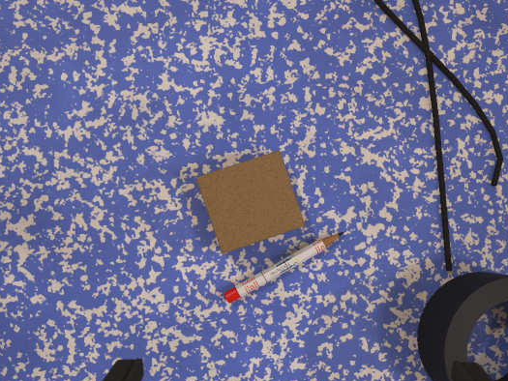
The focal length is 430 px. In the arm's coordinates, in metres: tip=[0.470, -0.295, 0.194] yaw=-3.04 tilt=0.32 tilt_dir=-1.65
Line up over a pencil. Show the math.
Pencil: at (280, 268)
Going straight down, the gripper lands at: (267, 293)
Offset right in the image: about 0.009 m
Offset up in the image: about 0.021 m
Image right, in the arm's axes = (cos(yaw), sin(yaw)) = (cos(-3.04), sin(-3.04)) = (-0.995, -0.101)
Image up, in the arm's axes = (-sin(yaw), cos(yaw)) = (0.101, -0.995)
Move = offset right * image right + offset up * image up = 0.009 * (-0.995, -0.101) + 0.021 * (0.101, -0.995) = (-0.007, -0.022) m
Target = tip + move = (0.470, -0.295) + (-0.007, -0.022) = (0.463, -0.317) m
Length of the move = sqrt((-0.007)^2 + (-0.022)^2) = 0.023 m
Already lined up (within 0.02 m)? 0.023 >= 0.02, so no
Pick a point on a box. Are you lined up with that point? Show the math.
Box: at (250, 201)
Going straight down, the gripper lands at: (267, 293)
Offset right in the image: about -0.015 m
Offset up in the image: about 0.072 m
Image right, in the arm's axes = (cos(yaw), sin(yaw)) = (cos(-3.04), sin(-3.04)) = (-0.995, -0.101)
Image up, in the arm's axes = (-sin(yaw), cos(yaw)) = (0.101, -0.995)
Move = offset right * image right + offset up * image up = -0.015 * (-0.995, -0.101) + 0.072 * (0.101, -0.995) = (0.022, -0.070) m
Target = tip + move = (0.470, -0.295) + (0.022, -0.070) = (0.492, -0.365) m
Length of the move = sqrt(0.022^2 + (-0.070)^2) = 0.073 m
Lined up (within 0.02 m)? 0.073 >= 0.02, so no
